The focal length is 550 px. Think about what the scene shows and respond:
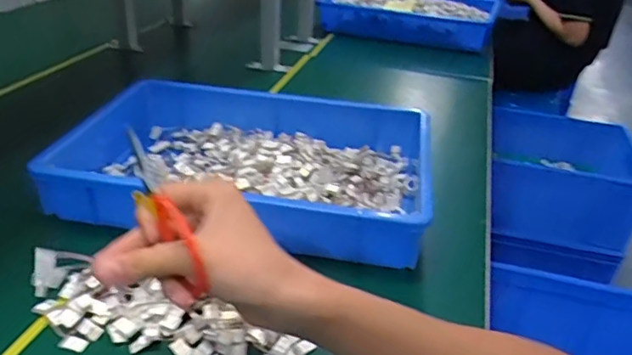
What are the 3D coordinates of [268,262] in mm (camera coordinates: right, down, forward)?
(-31, 56, 356)

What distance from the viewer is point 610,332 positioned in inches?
42.30

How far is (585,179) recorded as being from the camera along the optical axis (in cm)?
144.7

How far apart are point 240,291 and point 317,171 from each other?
367 millimetres

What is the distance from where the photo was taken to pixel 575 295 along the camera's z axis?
106.3 cm

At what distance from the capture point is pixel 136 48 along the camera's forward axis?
3.988ft

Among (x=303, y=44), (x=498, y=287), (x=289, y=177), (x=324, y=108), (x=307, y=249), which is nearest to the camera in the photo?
(x=307, y=249)

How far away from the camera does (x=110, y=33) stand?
1.22m

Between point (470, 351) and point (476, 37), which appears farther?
point (476, 37)

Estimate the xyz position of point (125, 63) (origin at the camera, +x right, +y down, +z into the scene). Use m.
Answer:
(-0.423, -0.253, 1.212)

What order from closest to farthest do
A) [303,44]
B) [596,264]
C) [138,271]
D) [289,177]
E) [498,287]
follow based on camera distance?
[138,271] → [289,177] → [498,287] → [303,44] → [596,264]

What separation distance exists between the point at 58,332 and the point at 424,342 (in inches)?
12.66

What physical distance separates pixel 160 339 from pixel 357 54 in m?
1.01

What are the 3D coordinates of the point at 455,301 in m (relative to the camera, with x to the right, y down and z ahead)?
(0.159, 0.141, 0.622)

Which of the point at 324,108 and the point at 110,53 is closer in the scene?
the point at 324,108

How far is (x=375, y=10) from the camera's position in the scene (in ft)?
4.47

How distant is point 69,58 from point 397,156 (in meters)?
0.78

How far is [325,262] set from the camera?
600 mm

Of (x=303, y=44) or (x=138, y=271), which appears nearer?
(x=138, y=271)

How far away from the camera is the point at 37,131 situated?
1.13m

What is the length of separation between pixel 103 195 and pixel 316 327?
33.2cm

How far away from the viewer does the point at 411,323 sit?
1.262 feet

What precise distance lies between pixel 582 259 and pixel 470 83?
79.7cm
